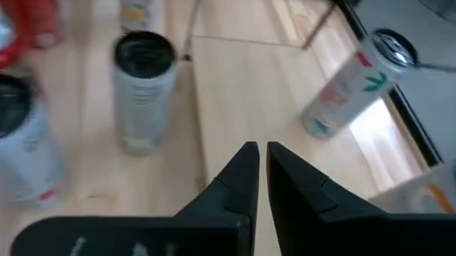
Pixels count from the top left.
The real width of the black-topped can is roughly 2 inches.
The distance from the camera to the black-topped can is 10 inches.
